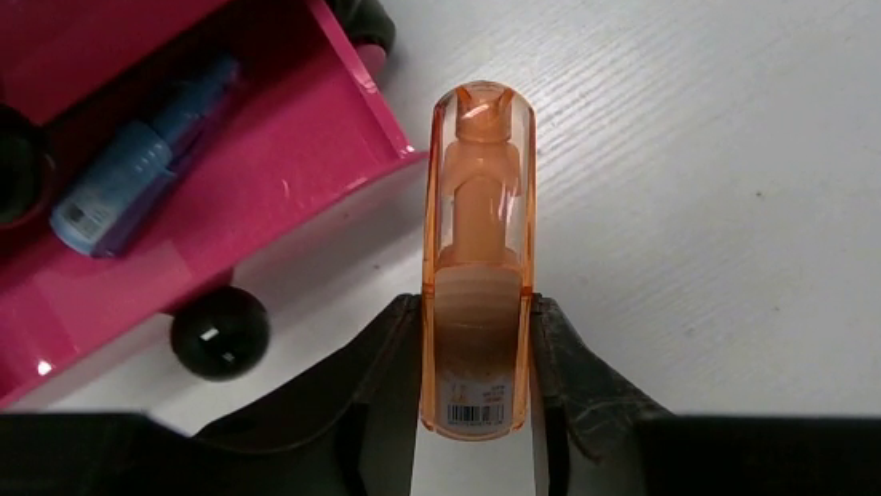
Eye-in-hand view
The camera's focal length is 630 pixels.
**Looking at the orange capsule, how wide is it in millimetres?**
24 mm.

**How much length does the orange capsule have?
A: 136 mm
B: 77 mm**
B

